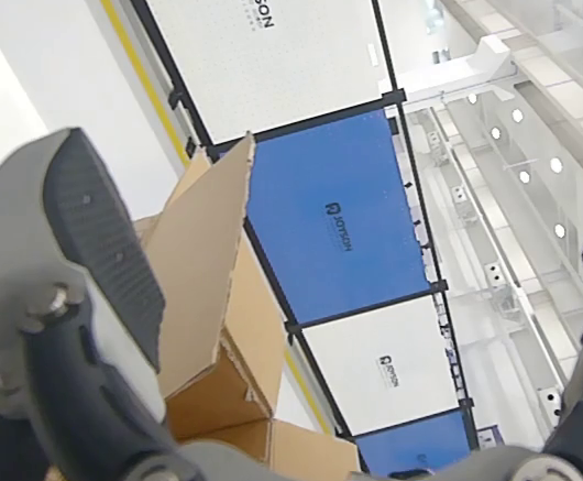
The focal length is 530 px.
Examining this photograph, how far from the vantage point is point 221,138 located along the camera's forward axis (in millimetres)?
2801

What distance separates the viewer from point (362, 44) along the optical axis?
2446 mm

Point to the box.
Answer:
[222,325]

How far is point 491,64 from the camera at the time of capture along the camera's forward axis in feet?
32.313

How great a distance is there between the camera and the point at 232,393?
2.043 feet

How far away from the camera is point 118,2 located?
2.303 metres

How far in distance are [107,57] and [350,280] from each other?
2036mm

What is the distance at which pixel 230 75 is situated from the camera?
100.72 inches

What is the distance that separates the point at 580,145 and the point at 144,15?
9.552m

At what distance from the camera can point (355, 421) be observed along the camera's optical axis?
4.539 metres

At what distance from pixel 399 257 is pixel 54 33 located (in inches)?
90.84

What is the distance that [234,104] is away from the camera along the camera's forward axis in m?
2.666

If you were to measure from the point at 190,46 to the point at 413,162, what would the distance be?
1332 millimetres

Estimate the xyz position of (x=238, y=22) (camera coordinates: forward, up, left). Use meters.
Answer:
(2.375, 1.012, 0.257)

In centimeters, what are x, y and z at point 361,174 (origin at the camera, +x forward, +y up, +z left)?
(294.8, 36.8, -39.6)
